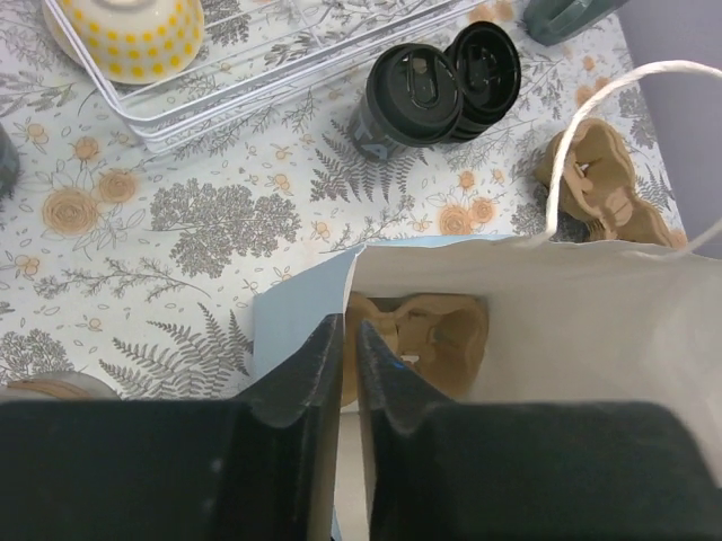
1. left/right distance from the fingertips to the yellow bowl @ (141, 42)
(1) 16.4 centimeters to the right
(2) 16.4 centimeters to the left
(2)
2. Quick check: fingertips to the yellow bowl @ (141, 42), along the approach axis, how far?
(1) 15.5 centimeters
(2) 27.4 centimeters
(2)
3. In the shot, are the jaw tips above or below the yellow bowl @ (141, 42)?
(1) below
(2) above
(1)
